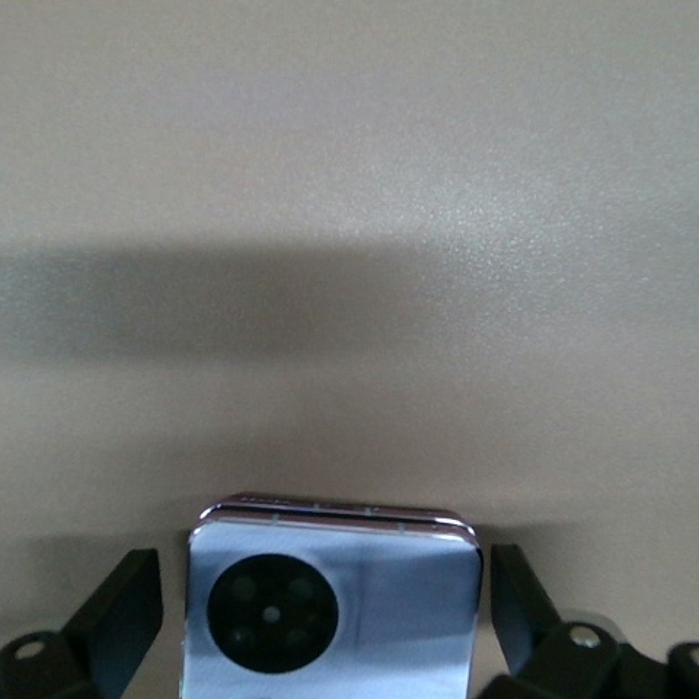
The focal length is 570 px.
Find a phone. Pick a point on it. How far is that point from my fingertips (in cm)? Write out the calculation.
Where the fingertips would meet: at (326, 556), depth ≈ 16.4 cm
Phone: at (316, 600), depth ≈ 14.1 cm
Forward = object depth − fingertip depth = 14.1 − 16.4 = -2.3 cm
Right of the fingertips ≈ -0.1 cm
Down from the fingertips ≈ 0.3 cm
Total distance = √(forward² + right² + down²) = √((-2.3)² + (-0.1)² + 0.3²) = 2.3 cm
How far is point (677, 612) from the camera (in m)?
0.157
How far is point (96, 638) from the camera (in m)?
0.114
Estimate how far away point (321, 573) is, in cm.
14.0
